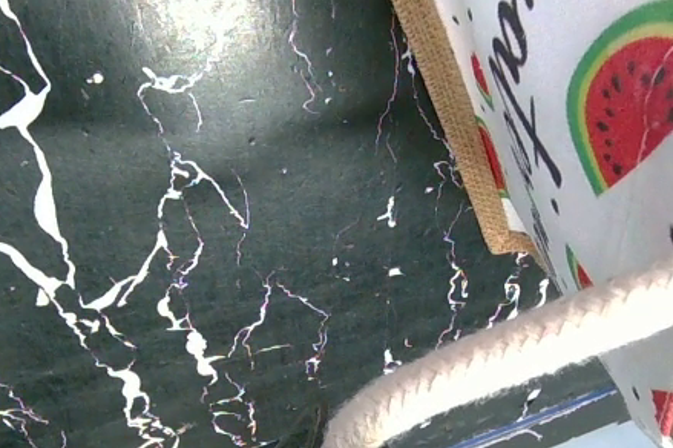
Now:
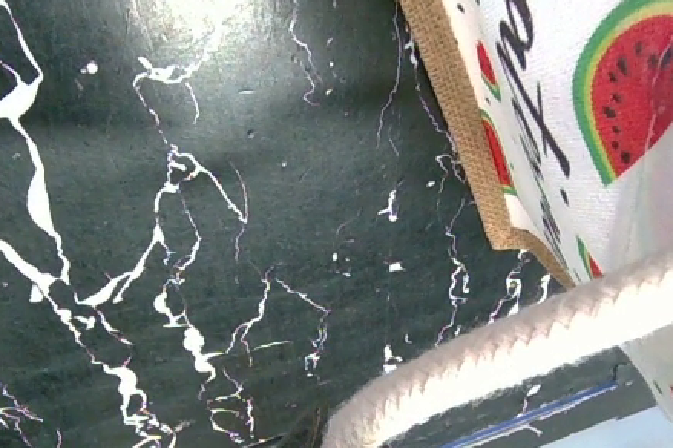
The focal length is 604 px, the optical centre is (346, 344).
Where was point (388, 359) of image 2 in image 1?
[388, 363]
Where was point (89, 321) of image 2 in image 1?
[94, 324]
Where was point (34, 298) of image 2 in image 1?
[40, 302]
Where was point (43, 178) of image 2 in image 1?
[50, 185]
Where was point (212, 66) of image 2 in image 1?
[214, 76]
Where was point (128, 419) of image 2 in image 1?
[131, 421]
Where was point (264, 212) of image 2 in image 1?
[265, 218]
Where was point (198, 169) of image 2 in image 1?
[200, 176]
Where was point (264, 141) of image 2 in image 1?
[265, 149]
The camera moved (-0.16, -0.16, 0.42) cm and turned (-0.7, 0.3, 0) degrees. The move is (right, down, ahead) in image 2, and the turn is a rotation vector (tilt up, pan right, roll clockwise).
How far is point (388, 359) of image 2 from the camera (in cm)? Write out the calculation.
Same point in image 1: (388, 363)
Lens distortion: small
Without the rotation = (388, 363) rotated by (0.7, -0.3, 0) degrees = (385, 356)
Shift in x = 385 - 388 = -3 px, too small to triangulate
Depth by eye ~ 32.4 cm
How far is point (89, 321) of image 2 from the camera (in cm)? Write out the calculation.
Same point in image 1: (94, 324)
Lens distortion: small
Without the rotation = (94, 324) rotated by (0.7, -0.3, 0) degrees = (90, 317)
Shift in y = 317 - 321 = -4 px, too small to triangulate
Depth by eye ~ 22.9 cm
